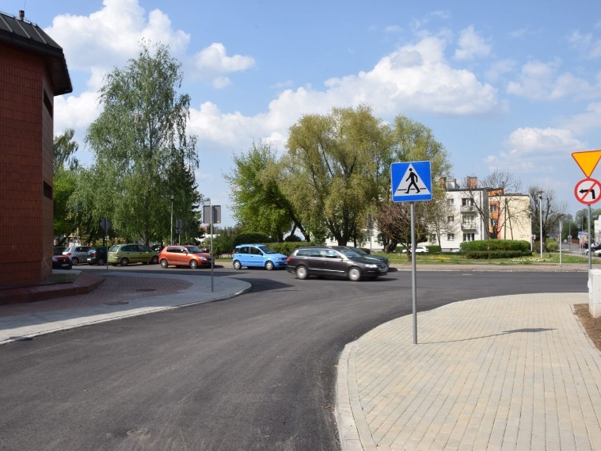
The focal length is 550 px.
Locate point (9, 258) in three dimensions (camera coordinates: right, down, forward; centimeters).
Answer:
(-858, 98, 1611)

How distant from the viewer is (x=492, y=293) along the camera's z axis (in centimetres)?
1742

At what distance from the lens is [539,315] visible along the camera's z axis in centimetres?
1192

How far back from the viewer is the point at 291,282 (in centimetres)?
2290

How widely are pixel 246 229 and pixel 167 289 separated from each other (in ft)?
139

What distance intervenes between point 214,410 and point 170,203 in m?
37.6

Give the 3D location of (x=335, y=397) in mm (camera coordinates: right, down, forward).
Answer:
(379, 1872, 6007)

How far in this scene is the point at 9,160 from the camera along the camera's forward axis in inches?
632

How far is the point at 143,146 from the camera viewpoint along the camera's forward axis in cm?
4081

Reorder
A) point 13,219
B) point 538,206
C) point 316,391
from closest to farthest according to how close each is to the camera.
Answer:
1. point 316,391
2. point 13,219
3. point 538,206

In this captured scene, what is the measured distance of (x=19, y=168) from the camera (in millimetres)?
16331

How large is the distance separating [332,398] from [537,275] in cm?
2289

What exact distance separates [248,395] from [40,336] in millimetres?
5758

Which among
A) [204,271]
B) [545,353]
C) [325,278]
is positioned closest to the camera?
[545,353]

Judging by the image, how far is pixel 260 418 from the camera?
5.28 metres

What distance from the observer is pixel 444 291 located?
1825 cm

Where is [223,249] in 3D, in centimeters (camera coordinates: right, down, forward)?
(-670, 207, 4790)

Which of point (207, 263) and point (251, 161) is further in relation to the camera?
point (251, 161)

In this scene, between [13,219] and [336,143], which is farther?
[336,143]

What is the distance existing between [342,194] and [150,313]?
33823 millimetres

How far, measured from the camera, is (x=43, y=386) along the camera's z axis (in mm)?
6478

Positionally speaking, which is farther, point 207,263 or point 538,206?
point 538,206

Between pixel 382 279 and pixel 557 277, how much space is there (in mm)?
8030
